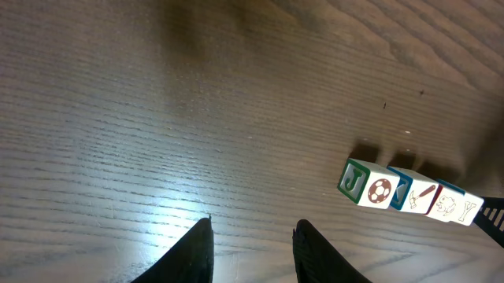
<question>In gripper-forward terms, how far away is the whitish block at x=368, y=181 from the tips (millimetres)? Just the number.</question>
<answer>89</answer>
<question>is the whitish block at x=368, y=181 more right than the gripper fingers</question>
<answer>yes</answer>
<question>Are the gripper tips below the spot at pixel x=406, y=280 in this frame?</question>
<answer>no</answer>
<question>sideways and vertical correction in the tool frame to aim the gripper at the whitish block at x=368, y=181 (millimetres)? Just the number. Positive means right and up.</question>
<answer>[87, -39]</answer>
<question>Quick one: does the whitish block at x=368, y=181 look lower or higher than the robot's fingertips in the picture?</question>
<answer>higher</answer>
